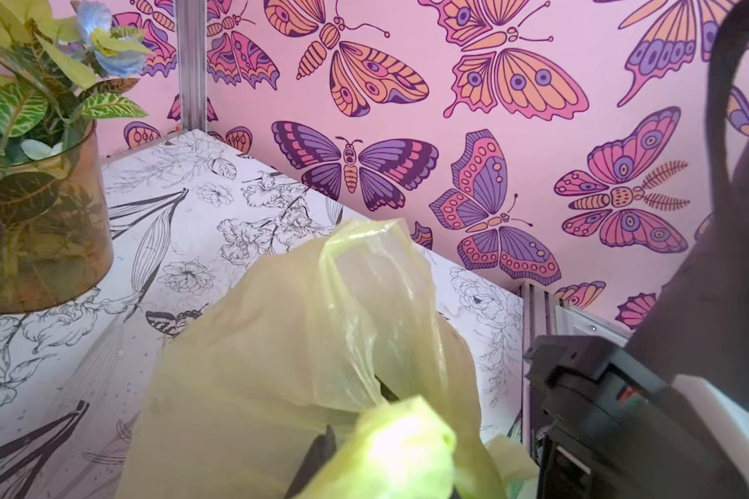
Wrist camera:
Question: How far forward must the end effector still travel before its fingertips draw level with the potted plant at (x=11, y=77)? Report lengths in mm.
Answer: Roughly 231 millimeters.

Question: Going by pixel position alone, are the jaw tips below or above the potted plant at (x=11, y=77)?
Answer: The jaw tips appear below the potted plant at (x=11, y=77) in the photo.

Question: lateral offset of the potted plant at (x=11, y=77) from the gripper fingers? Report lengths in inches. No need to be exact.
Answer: For the potted plant at (x=11, y=77): 11 inches left.

